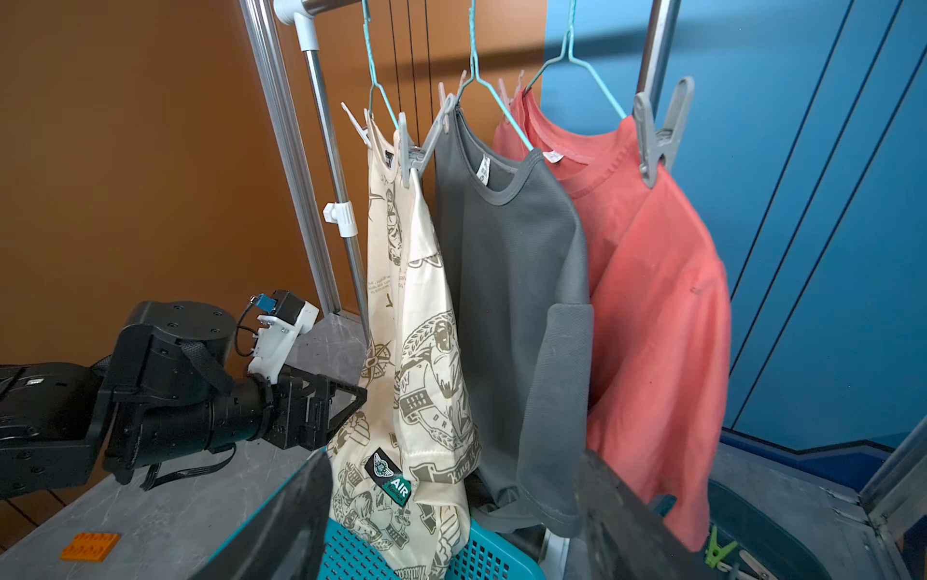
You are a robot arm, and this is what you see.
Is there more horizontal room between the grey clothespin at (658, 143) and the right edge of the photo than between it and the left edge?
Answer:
No
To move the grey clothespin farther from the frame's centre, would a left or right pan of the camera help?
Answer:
Left
